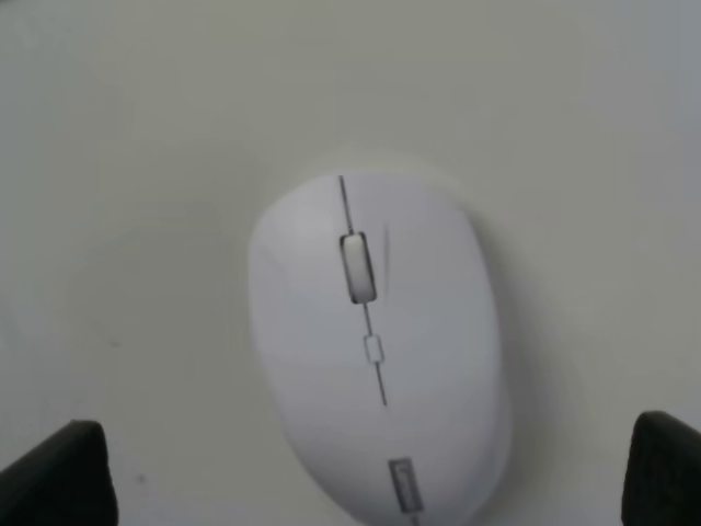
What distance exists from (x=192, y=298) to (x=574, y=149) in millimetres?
114

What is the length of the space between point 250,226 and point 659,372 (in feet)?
0.415

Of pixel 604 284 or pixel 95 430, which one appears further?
pixel 604 284

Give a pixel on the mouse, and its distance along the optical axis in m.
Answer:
(378,351), 0.161 m

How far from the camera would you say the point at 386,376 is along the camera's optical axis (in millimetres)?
162

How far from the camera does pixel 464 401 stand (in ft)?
0.551

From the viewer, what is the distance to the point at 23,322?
20.1 cm

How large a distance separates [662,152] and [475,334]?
0.070 metres

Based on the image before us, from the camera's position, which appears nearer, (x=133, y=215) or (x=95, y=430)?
(x=95, y=430)

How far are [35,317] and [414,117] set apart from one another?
0.126 metres

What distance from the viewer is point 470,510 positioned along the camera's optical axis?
0.179m

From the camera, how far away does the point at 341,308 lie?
0.162m

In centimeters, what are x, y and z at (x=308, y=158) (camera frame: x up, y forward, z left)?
(2.9, 18.0, 1.2)

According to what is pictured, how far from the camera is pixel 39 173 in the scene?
18.4 centimetres

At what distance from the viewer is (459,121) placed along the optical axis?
17.7 centimetres

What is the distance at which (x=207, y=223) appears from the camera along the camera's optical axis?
0.187 metres

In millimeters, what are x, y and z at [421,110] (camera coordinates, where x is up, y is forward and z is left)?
(41, 176, -18)
